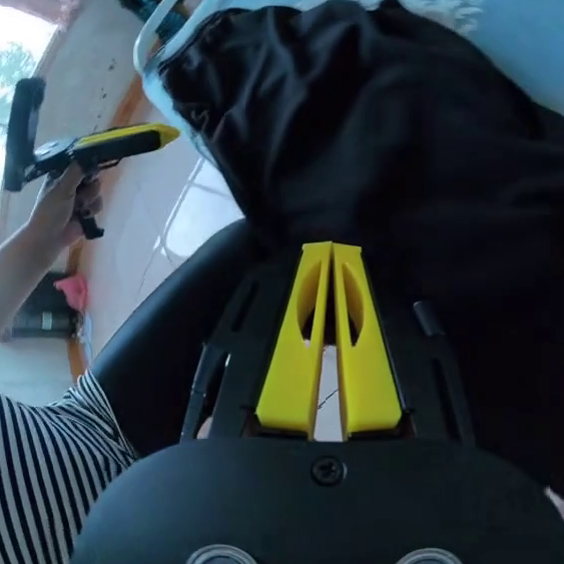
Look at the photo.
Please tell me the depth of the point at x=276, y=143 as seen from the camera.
13.5in
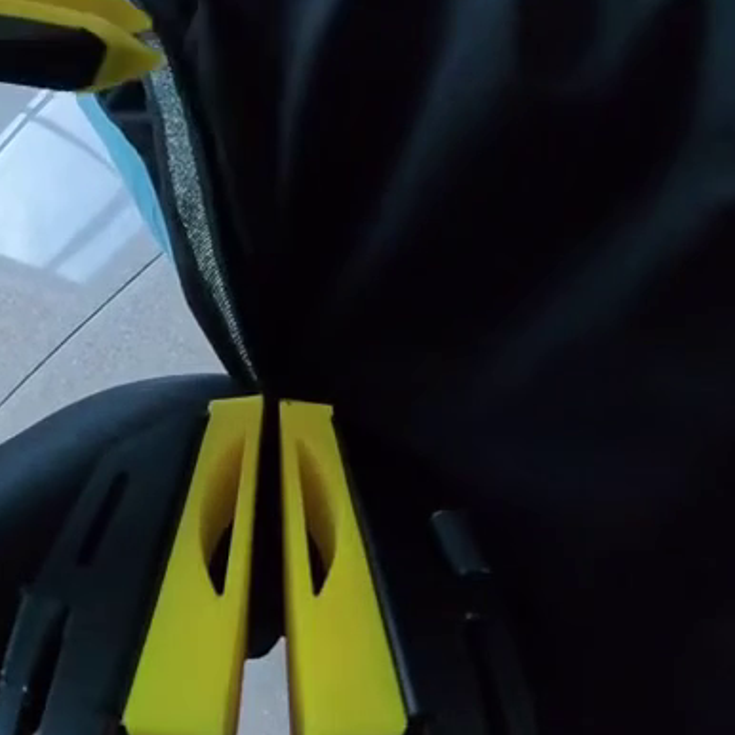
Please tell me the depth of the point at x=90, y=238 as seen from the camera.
46.2in
